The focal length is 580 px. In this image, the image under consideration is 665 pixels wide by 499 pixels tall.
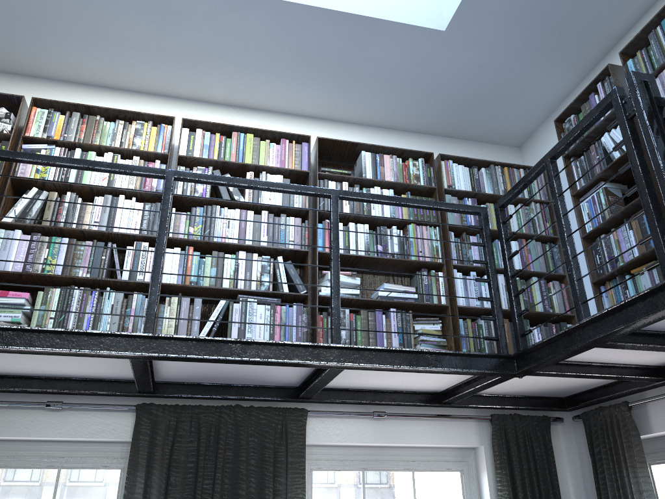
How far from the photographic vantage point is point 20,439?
10.00 feet

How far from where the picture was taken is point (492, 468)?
11.5 ft

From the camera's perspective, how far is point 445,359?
274cm

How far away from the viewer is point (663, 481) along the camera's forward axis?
10.5 feet

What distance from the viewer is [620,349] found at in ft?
8.83

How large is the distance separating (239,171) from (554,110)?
2391 mm

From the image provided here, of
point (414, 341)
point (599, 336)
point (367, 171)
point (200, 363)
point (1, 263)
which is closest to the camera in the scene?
point (599, 336)

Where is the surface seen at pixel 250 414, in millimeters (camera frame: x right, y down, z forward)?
(-458, 1049, 3206)

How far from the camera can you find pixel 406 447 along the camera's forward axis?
3.56 meters

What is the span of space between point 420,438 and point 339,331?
4.09ft

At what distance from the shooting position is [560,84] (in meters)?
4.06

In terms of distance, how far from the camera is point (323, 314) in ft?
11.1

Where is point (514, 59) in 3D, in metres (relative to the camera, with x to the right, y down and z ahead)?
(1.21, -1.11, 3.83)

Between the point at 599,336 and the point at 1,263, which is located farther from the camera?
the point at 1,263

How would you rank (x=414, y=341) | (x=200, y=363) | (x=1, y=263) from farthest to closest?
(x=414, y=341), (x=1, y=263), (x=200, y=363)

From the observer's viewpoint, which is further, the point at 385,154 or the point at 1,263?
the point at 385,154

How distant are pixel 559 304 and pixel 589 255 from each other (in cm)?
59

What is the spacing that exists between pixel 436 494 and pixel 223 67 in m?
3.05

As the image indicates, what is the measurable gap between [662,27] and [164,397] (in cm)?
332

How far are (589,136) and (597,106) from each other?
1.14 metres

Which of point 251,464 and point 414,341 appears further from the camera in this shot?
point 414,341

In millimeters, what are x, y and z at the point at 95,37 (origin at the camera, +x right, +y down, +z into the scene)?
(-1487, -1187, 3616)

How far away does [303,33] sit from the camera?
11.8ft
